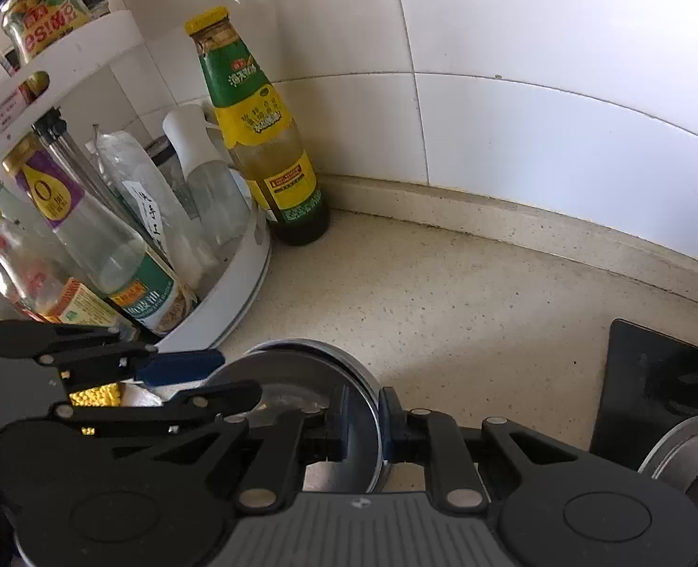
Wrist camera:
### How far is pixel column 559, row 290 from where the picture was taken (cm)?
Approximately 27.9cm.

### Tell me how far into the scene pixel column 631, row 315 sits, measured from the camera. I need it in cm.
Close to 24.3cm.

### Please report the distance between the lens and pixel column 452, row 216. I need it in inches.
That's 13.2in.

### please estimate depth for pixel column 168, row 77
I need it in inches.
The depth is 13.7in.

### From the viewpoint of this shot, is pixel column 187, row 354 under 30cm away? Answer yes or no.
yes

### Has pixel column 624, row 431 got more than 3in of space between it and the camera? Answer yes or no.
yes

